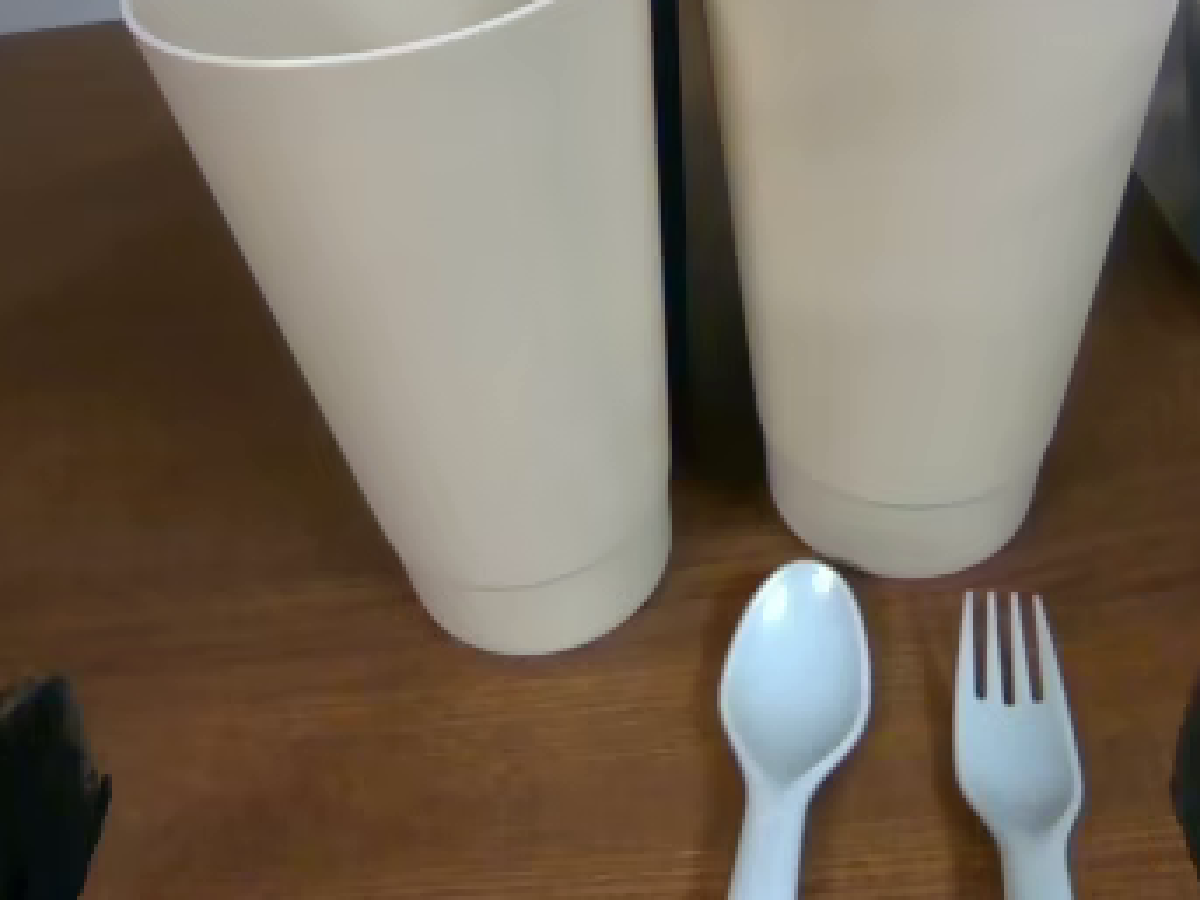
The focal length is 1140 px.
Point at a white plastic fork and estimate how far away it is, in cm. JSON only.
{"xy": [1012, 723], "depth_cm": 24.6}
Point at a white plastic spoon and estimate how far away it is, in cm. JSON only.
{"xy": [795, 674], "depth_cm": 25.7}
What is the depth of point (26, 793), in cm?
8.6
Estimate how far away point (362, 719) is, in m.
0.27
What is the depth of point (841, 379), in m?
0.24
